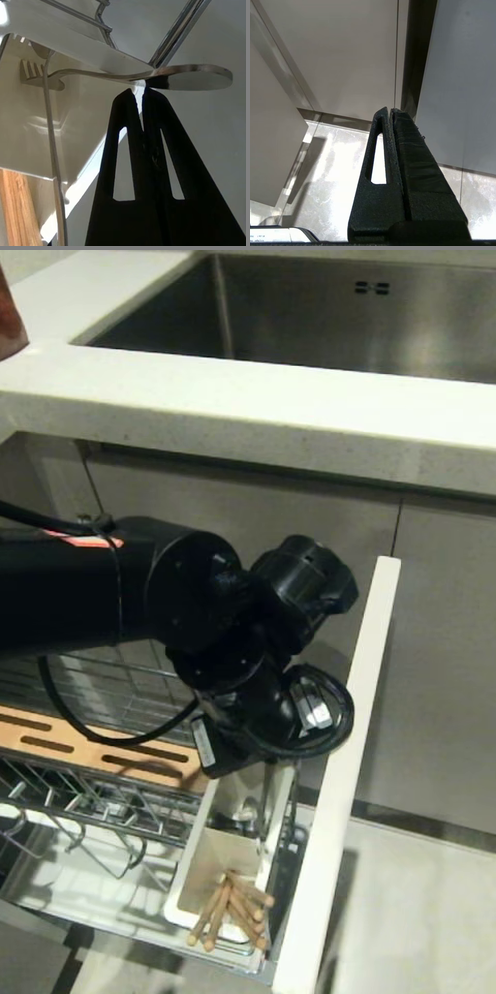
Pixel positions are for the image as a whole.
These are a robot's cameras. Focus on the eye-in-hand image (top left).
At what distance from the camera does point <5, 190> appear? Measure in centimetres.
It's 21.1 centimetres away.
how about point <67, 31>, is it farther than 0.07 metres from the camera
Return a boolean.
true
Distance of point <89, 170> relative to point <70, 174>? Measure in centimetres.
I'd say 1.5 centimetres.
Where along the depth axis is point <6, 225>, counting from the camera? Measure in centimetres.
Approximately 20.2 centimetres.
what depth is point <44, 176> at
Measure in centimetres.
Maybe 17.6 centimetres.
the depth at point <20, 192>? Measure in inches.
Maybe 8.2 inches.
